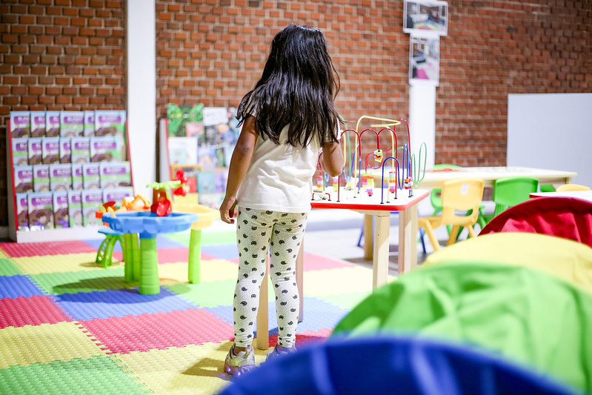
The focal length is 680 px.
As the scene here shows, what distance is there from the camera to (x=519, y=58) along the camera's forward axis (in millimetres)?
8609

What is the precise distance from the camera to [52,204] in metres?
6.04

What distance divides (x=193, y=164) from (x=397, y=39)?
2.89 metres

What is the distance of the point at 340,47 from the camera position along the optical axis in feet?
24.6

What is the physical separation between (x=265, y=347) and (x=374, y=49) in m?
5.24

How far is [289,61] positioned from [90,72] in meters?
4.36

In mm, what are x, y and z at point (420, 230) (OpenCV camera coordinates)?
(1030, 276, 5609)

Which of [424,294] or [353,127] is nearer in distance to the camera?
[424,294]

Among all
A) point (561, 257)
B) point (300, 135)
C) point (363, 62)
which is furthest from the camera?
point (363, 62)

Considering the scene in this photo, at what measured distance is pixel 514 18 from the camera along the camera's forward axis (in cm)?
852

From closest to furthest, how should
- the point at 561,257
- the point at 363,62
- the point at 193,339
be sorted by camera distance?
the point at 561,257
the point at 193,339
the point at 363,62

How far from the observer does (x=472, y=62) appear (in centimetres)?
830

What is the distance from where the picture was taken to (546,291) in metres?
1.03

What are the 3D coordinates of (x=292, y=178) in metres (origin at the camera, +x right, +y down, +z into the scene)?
(-0.01, -0.07, 2.57)

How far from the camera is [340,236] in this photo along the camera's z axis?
6504mm

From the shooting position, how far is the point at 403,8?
7766 millimetres

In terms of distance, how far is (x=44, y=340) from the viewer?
321cm

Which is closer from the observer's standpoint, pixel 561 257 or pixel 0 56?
pixel 561 257

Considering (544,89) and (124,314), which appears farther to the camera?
(544,89)

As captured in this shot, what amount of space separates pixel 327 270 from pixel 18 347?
7.65 ft

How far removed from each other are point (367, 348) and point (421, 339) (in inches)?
2.9

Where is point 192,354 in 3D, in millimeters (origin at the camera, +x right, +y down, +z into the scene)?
(-464, 703, 3033)

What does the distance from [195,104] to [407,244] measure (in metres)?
3.94
